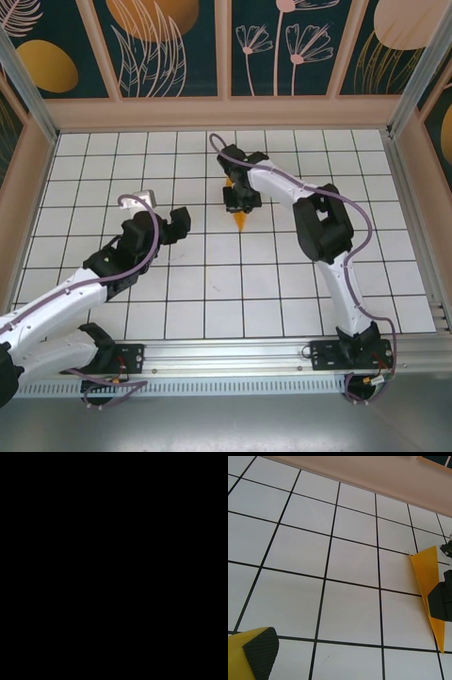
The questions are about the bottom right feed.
How far would my fingertips travel in a straight line to get to the plane located at 426,575 (centimetres)? A rough figure will do. About 30 cm
